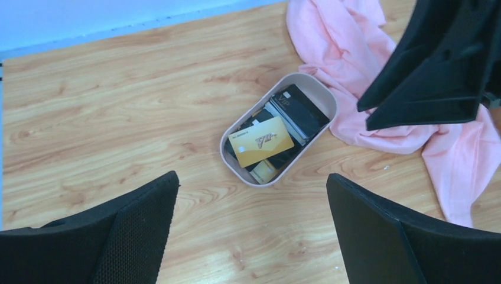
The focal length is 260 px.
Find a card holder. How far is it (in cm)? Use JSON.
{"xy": [319, 94], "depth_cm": 40.8}
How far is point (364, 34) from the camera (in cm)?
42.7
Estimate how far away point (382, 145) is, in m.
0.38
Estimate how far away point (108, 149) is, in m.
0.40
